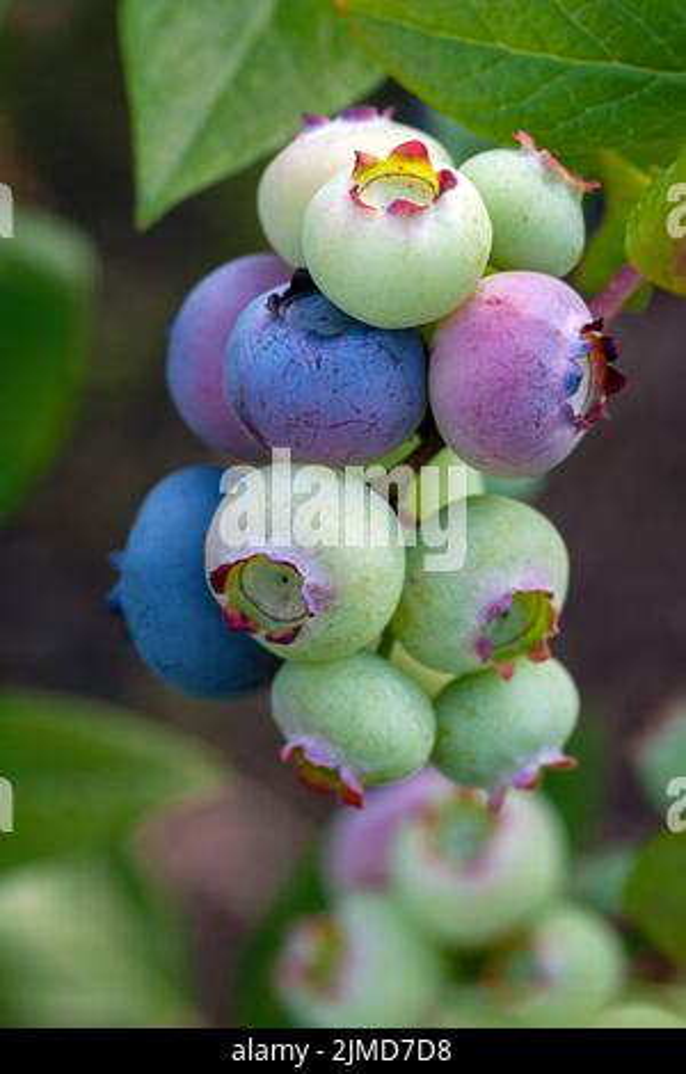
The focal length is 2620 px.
The depth at the purple blueberry located at (181, 592) is 18 cm.
Looking through the camera, the blueberry calyx crown located at (399, 181) is about 16 cm away.
Measured from the camera, the unripe green blueberry located at (305, 560) is 16 cm away.
